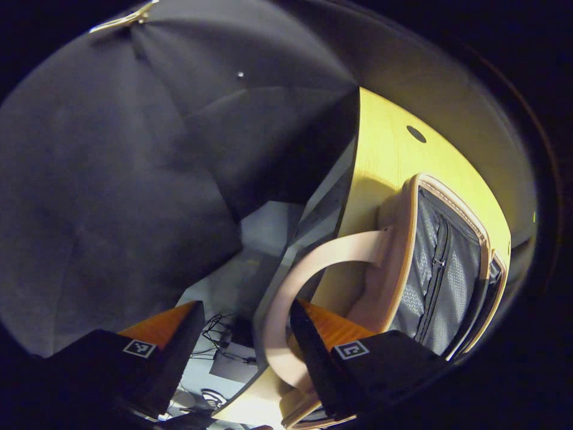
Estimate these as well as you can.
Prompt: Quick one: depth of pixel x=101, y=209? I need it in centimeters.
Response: 21.4 cm

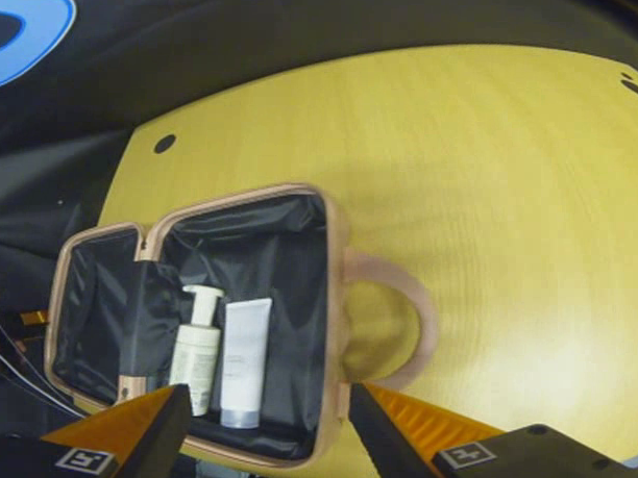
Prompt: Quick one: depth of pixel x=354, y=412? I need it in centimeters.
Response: 12.6 cm

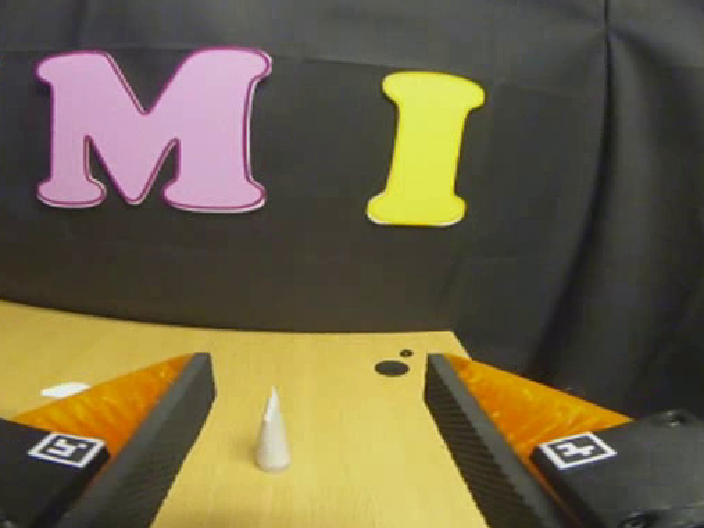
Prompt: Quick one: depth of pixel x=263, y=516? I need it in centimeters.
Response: 37.0 cm

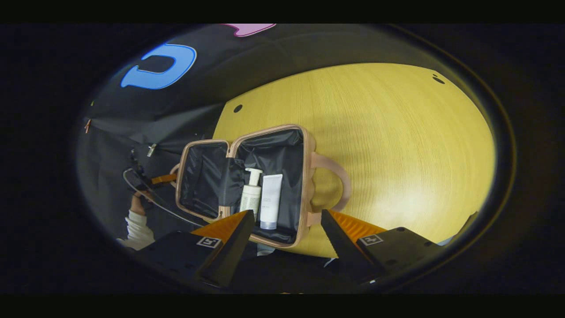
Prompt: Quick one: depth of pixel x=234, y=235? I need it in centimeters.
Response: 8.9 cm

